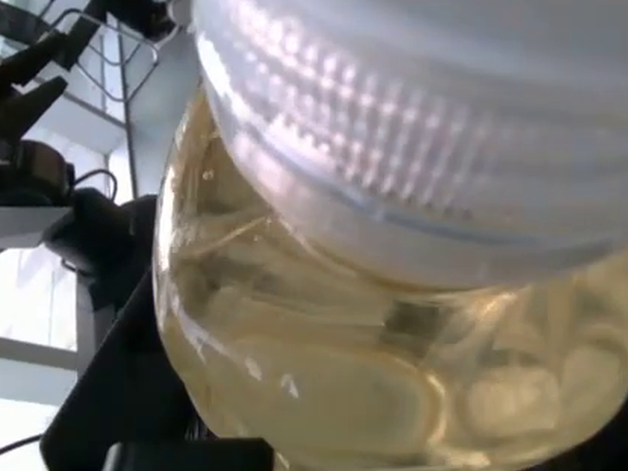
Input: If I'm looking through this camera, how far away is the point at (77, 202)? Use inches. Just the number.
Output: 25.3
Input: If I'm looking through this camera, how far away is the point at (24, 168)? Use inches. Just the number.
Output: 22.7
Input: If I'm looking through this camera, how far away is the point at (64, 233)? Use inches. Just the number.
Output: 25.1
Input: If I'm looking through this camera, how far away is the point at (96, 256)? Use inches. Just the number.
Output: 26.4
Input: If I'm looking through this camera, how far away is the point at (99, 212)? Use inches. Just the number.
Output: 26.2
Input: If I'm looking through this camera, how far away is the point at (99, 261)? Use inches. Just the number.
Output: 26.6
